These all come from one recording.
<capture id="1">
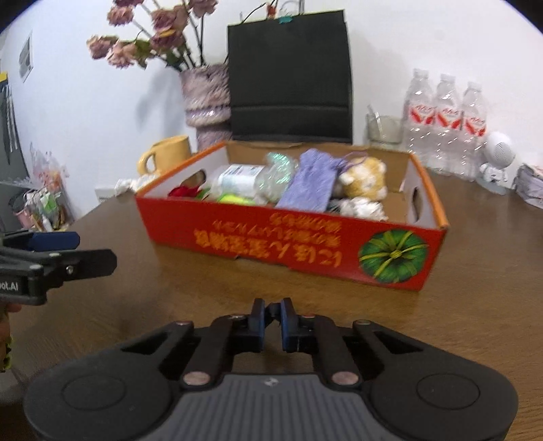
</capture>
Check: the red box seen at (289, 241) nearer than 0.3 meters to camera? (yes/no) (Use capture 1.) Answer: Yes
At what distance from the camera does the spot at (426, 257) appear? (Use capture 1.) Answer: 0.182 meters
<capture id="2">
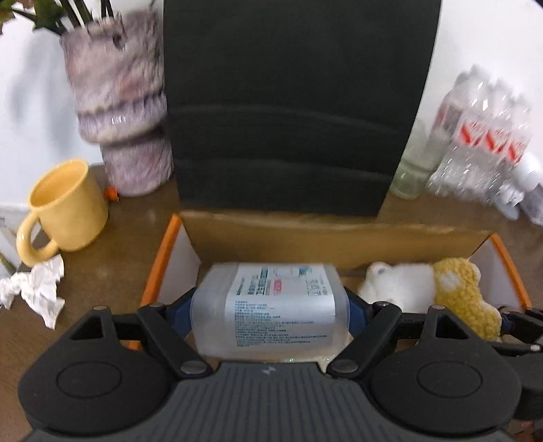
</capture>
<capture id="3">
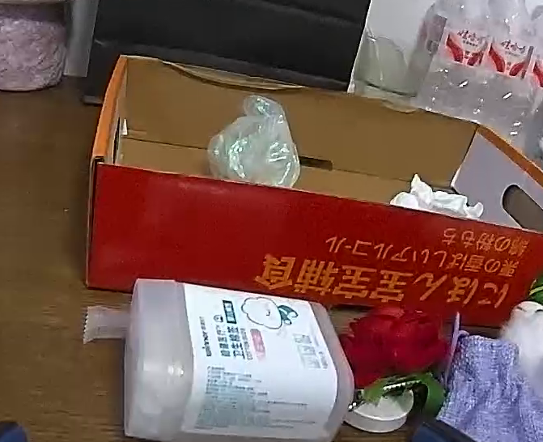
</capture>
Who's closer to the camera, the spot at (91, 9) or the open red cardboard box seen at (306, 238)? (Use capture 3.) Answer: The open red cardboard box seen at (306, 238)
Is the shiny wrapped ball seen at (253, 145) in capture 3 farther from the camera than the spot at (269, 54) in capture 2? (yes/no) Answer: Yes
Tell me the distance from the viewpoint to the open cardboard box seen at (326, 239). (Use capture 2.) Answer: 0.217 meters
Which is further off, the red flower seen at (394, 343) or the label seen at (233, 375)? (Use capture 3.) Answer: The red flower
